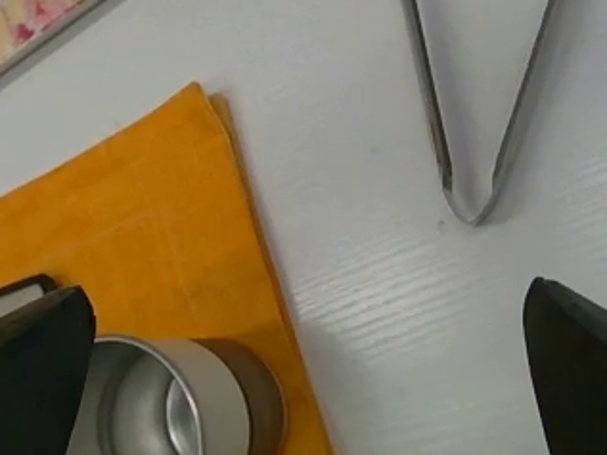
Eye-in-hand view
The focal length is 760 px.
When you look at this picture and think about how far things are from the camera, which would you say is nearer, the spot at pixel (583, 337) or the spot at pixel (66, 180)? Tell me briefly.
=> The spot at pixel (583, 337), by the look of it.
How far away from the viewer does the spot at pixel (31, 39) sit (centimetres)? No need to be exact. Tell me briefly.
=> About 39 cm.
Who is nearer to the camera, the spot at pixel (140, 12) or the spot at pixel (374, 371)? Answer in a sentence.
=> The nearer one is the spot at pixel (374, 371).
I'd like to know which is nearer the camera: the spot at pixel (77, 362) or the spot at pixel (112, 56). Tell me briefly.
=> The spot at pixel (77, 362), by the look of it.
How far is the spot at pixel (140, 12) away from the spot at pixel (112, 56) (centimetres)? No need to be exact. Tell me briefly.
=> Looks like 3 cm.
